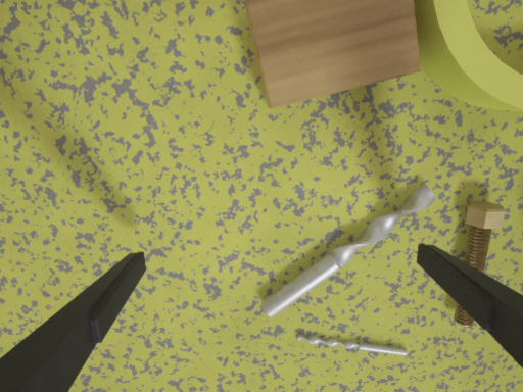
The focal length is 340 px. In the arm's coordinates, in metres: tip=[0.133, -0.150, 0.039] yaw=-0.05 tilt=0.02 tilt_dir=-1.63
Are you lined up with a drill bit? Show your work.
Drill bit: at (344, 253)
Spot straight below the gripper: (279, 240)
Offset right in the image: about 0.027 m
Offset up in the image: about -0.004 m
Image right, in the arm's axes = (cos(yaw), sin(yaw)) = (cos(-0.05), sin(-0.05)) = (0.999, -0.050)
Image up, in the arm's axes = (-sin(yaw), cos(yaw)) = (0.050, 0.999)
Move = offset right * image right + offset up * image up = 0.027 * (0.999, -0.050) + (-0.004) * (0.050, 0.999) = (0.027, -0.005) m
New position = tip + move = (0.133, -0.150) + (0.027, -0.005) = (0.160, -0.155) m
Distance to move = sqrt(0.027^2 + (-0.005)^2) = 0.027 m
Lined up (within 0.02 m)? 0.027 >= 0.02, so no
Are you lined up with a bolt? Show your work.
Bolt: at (478, 242)
Spot straight below the gripper: (279, 240)
Offset right in the image: about 0.082 m
Offset up in the image: about 0.001 m
Image right, in the arm's axes = (cos(yaw), sin(yaw)) = (cos(-0.05), sin(-0.05)) = (0.999, -0.050)
Image up, in the arm's axes = (-sin(yaw), cos(yaw)) = (0.050, 0.999)
Move = offset right * image right + offset up * image up = 0.082 * (0.999, -0.050) + 0.001 * (0.050, 0.999) = (0.082, -0.003) m
New position = tip + move = (0.133, -0.150) + (0.082, -0.003) = (0.215, -0.153) m
Distance to move = sqrt(0.082^2 + (-0.003)^2) = 0.082 m
Lined up (within 0.02 m)? 0.082 >= 0.02, so no
